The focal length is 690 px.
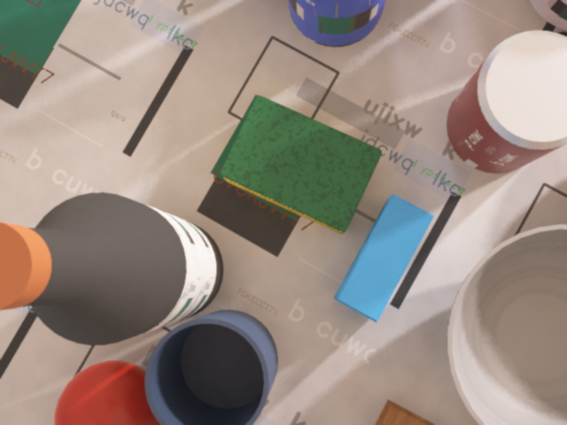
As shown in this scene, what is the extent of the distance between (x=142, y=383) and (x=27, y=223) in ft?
0.534

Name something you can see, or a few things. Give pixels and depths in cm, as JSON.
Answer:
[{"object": "block", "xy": [384, 258], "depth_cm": 47.1}, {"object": "bottle", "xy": [108, 268], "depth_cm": 29.7}, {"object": "can", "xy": [513, 104], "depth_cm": 41.6}, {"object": "sponge", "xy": [300, 164], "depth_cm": 49.3}]

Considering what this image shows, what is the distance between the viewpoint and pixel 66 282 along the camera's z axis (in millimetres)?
261

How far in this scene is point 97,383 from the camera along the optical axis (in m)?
0.460

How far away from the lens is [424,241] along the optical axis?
520 mm

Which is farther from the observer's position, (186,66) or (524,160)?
(186,66)

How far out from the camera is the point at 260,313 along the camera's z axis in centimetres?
52.1

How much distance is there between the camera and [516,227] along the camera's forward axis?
20.38 inches

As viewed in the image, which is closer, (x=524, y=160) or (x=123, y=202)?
(x=123, y=202)

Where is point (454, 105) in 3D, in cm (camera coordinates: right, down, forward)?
(12.3, -7.7, 49.9)

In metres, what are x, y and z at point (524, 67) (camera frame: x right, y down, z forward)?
(0.146, -0.088, 0.417)

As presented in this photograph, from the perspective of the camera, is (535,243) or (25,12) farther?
(25,12)

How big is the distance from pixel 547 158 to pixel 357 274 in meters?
0.178

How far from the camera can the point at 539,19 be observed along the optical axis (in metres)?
0.531

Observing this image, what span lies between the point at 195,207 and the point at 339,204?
11.5 cm

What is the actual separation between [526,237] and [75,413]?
32.2cm

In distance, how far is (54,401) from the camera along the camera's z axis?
0.523m

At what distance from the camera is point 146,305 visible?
32.8cm
